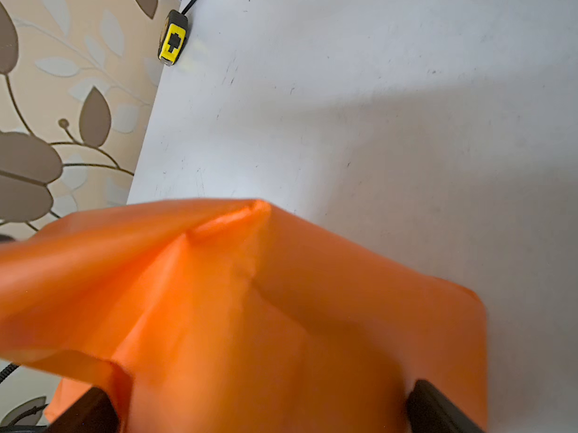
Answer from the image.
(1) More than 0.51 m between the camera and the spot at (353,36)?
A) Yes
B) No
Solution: B
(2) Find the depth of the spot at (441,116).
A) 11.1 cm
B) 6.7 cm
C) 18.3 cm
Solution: C
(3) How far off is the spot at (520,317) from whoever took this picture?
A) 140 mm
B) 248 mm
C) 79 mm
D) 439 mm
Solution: A
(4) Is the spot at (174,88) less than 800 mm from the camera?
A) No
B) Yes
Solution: B
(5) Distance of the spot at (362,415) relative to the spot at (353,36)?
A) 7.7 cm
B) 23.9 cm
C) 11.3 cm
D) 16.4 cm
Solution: B
